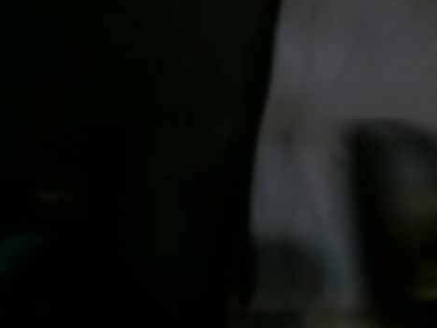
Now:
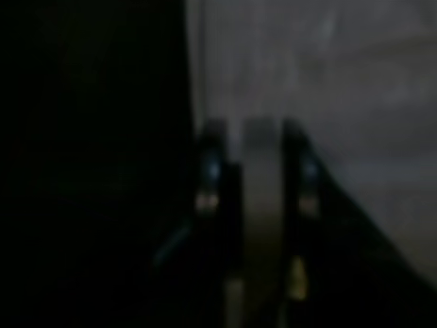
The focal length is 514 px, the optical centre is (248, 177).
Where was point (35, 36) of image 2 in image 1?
[74, 7]
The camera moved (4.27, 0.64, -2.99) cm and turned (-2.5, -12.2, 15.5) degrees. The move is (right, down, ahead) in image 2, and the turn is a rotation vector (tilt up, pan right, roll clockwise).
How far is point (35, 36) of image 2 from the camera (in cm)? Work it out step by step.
Match in image 1: (74, 7)
Lens distortion: small
With the camera's turn undone = (74, 7) rotated by (2.5, 12.2, -15.5) degrees = (147, 29)
Parallax in x = 147 − 35 = 112 px
Pixels from centre = 147 − 248 = -101 px
Depth = (focal length × move right − pixels from centre × move ahead) / parallax = (514 × 4.27 − (-101) × (-2.99)) / 112 = (2194.78 − 301.99) / 112 = 1892.79 / 112 = 16.9 cm
